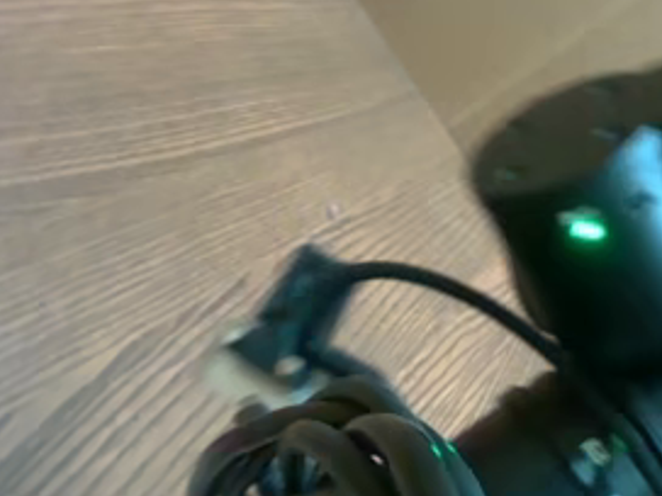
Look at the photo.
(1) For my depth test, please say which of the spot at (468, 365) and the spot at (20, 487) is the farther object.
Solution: The spot at (468, 365)
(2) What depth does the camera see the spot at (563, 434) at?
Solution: 0.213 meters
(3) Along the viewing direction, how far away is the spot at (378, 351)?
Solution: 0.602 meters
